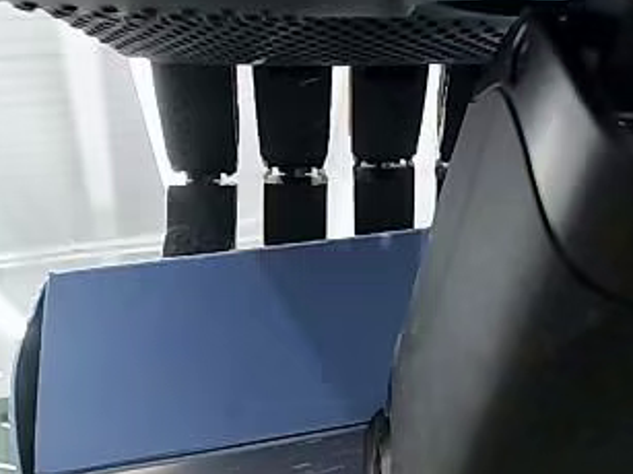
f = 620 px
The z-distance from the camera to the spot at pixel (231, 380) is 11.5cm.
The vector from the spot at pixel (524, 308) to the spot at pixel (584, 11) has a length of 3.4cm.
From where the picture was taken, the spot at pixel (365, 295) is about 12.0cm away.
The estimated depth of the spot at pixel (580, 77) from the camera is 6.2cm.
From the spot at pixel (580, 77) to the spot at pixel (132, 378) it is 8.7cm.
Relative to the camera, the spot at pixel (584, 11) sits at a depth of 6.3cm.
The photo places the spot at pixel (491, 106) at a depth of 7.0cm.
